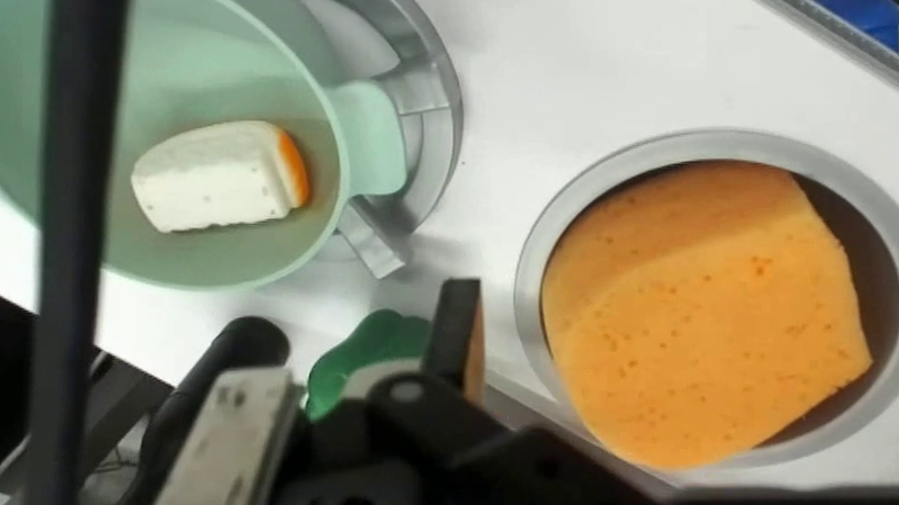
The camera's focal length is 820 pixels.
the orange sponge grasp width:
4.5 inches
